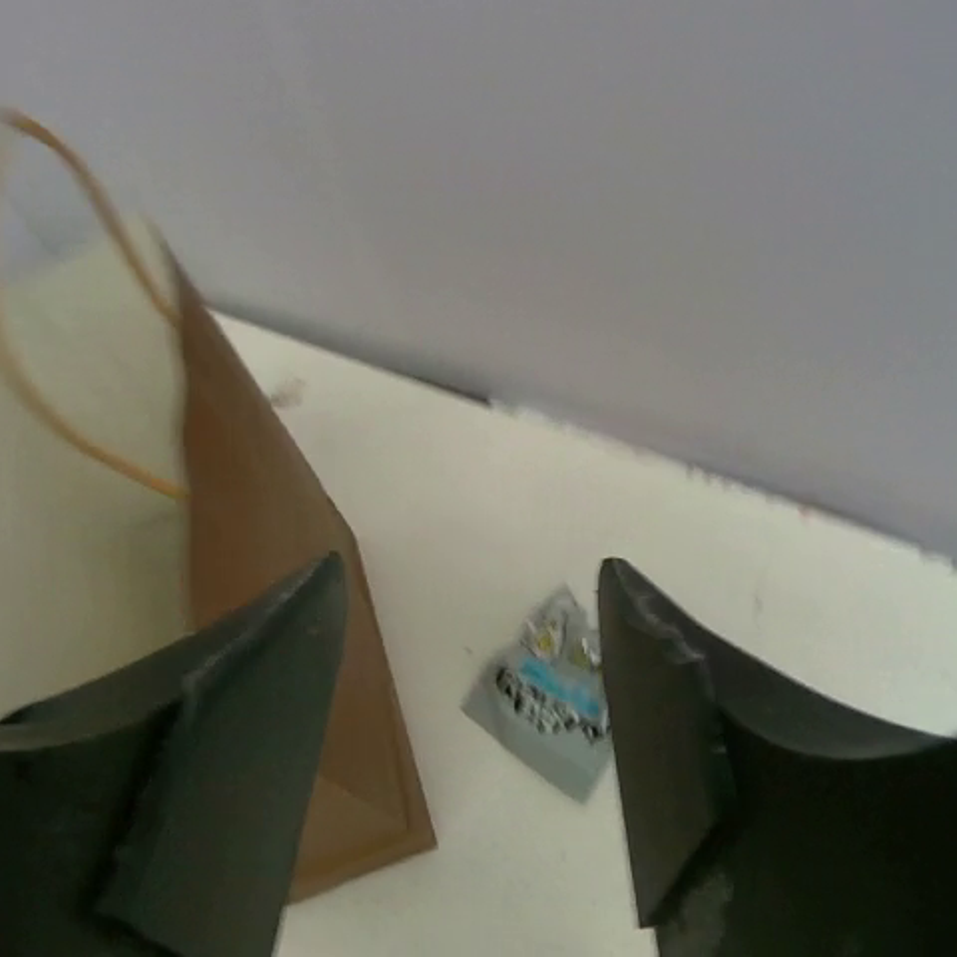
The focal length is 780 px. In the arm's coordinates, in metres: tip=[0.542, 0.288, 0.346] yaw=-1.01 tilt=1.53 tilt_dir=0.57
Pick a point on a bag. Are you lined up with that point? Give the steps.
Bag: at (100, 489)
Going straight down, the gripper lands at: (585, 885)
Gap right in the picture ≈ -0.221 m
Gap up in the picture ≈ 0.154 m
Picture right, in the arm's axes = (cos(yaw), sin(yaw)) = (cos(-1.01), sin(-1.01)) = (0.532, -0.847)
Picture up, in the arm's axes = (-sin(yaw), cos(yaw)) = (0.847, 0.532)
Move = gap right × picture right + gap up × picture up = -0.221 × (0.532, -0.847) + 0.154 × (0.847, 0.532) = (0.013, 0.269) m
Goal = tip + move = (0.542, 0.288) + (0.013, 0.269) = (0.555, 0.557) m
Distance to move = √(0.013² + 0.269²) = 0.269 m
Lined up (within 0.02 m)? 0.269 ≥ 0.02, so no
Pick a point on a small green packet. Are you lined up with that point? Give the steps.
Small green packet: at (535, 698)
Going straight down, the gripper lands at: (585, 885)
Gap right in the picture ≈ -0.022 m
Gap up in the picture ≈ 0.093 m
Picture right, in the arm's axes = (cos(yaw), sin(yaw)) = (cos(-1.01), sin(-1.01)) = (0.532, -0.847)
Picture up, in the arm's axes = (-sin(yaw), cos(yaw)) = (0.847, 0.532)
Move = gap right × picture right + gap up × picture up = -0.022 × (0.532, -0.847) + 0.093 × (0.847, 0.532) = (0.067, 0.068) m
Goal = tip + move = (0.542, 0.288) + (0.067, 0.068) = (0.609, 0.356) m
Distance to move = √(0.067² + 0.068²) = 0.095 m
Lined up (within 0.02 m)? 0.095 ≥ 0.02, so no
